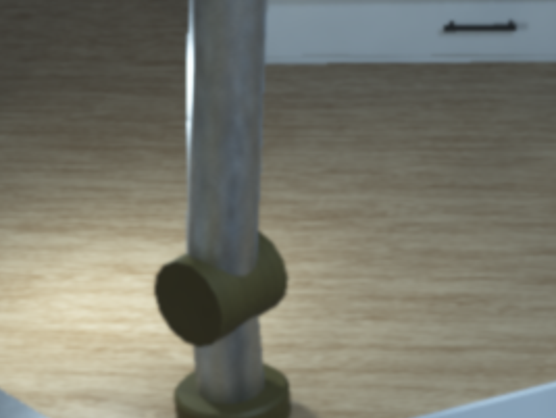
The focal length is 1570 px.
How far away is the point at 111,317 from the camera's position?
1.84 m

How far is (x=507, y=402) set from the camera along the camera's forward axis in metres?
1.46

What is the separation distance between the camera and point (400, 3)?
2.57 m

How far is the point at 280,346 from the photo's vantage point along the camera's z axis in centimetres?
174.0
